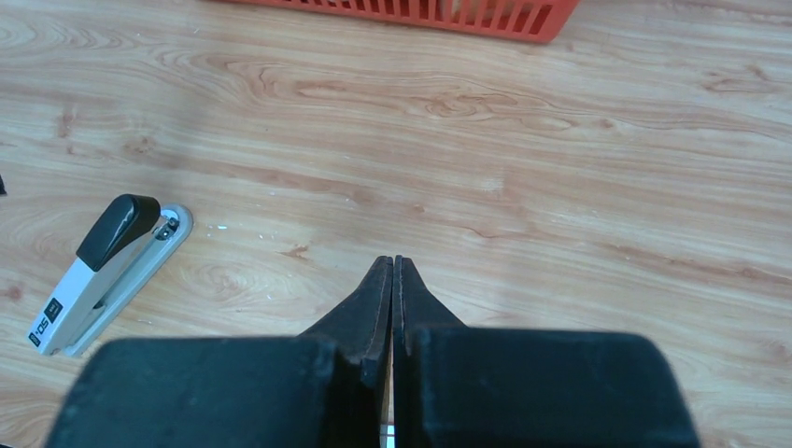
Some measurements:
The length of the stapler located at <138, 232> is about 6 inches.
Looking through the camera, the stapler located at <138, 232> is about 12 inches away.
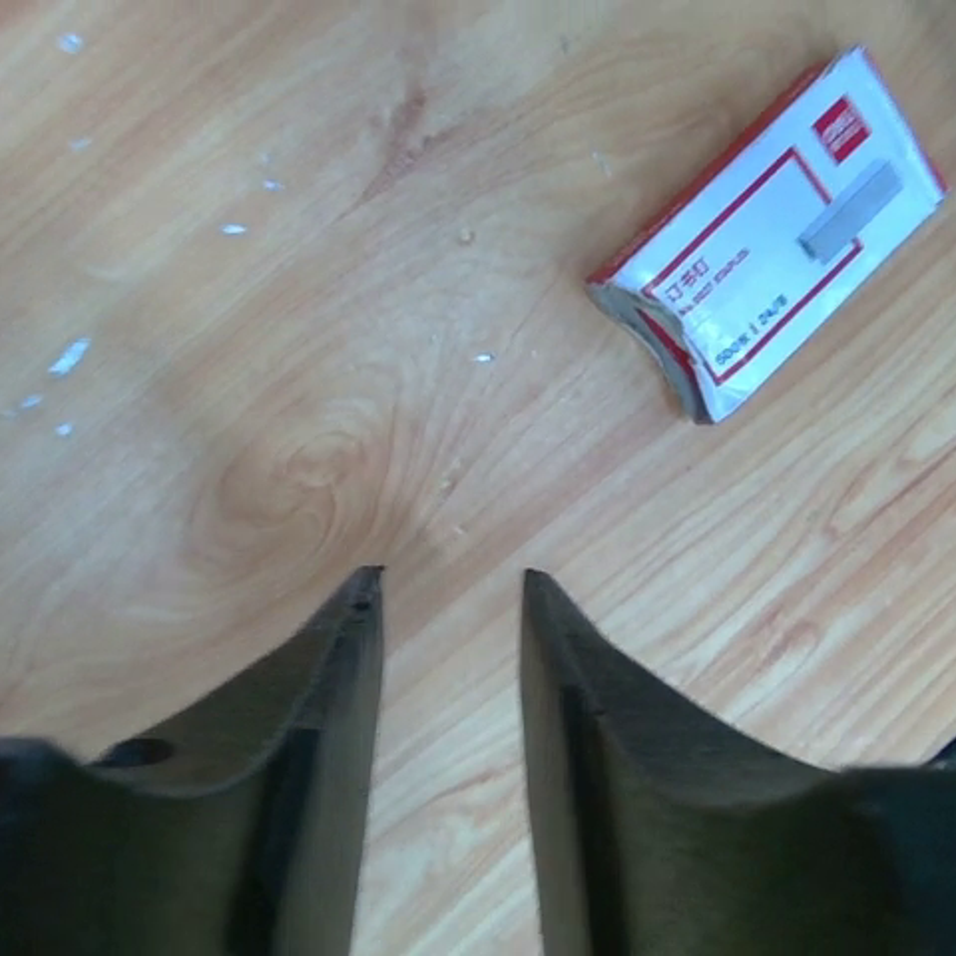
The length of the small white-and-red box located at <813, 198> is about 3 inches.
Looking through the camera, the small white-and-red box located at <813, 198> is about 7 inches away.
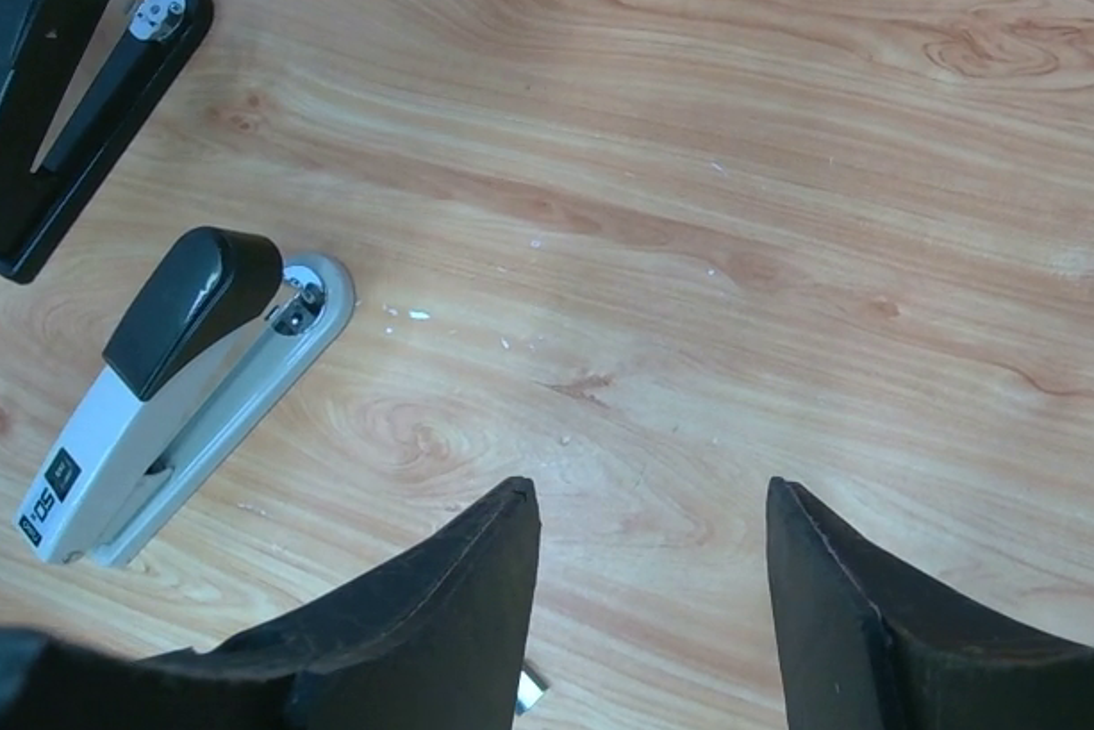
Looking through the camera, the stapler located at <234, 318> is about 10 inches away.
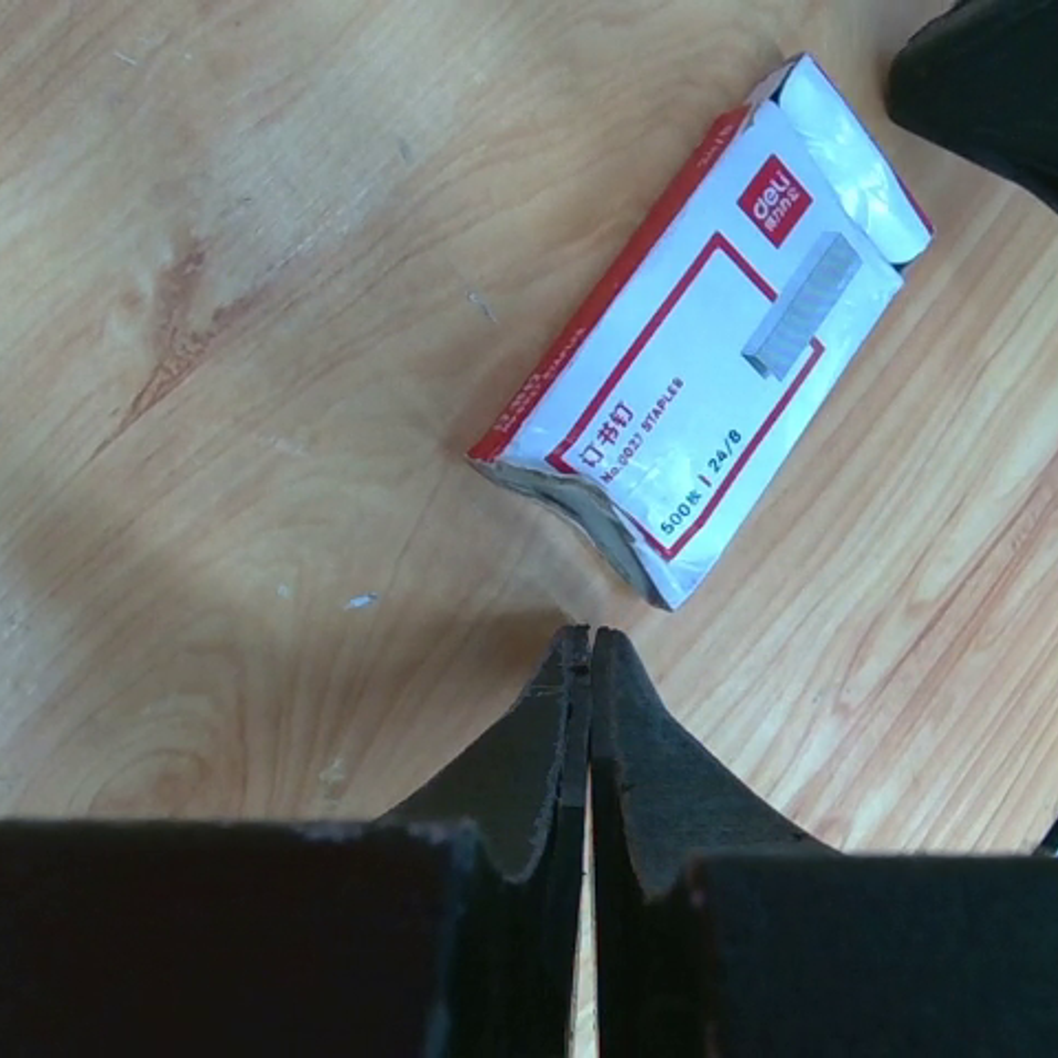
Looking through the camera, the small white-and-red box located at <653, 419> is about 5 inches away.
